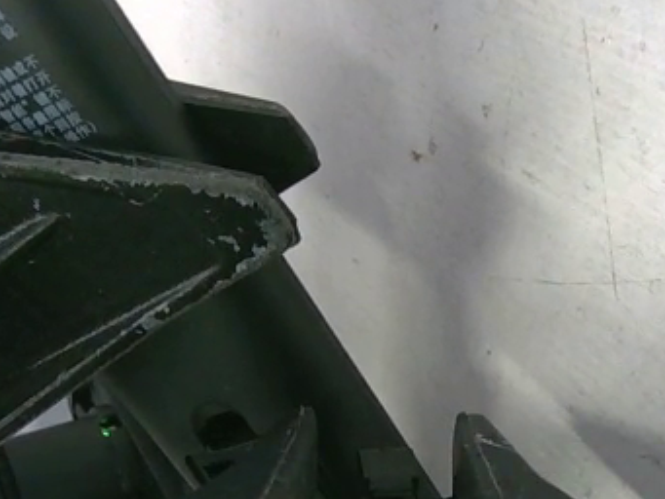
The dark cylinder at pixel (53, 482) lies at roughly 384 mm from the camera.
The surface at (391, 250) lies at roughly 194 mm from the camera.
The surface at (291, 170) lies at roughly 139 mm from the camera.
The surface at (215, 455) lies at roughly 151 mm from the camera.
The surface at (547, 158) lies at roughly 146 mm from the camera.
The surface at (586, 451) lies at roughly 147 mm from the camera.
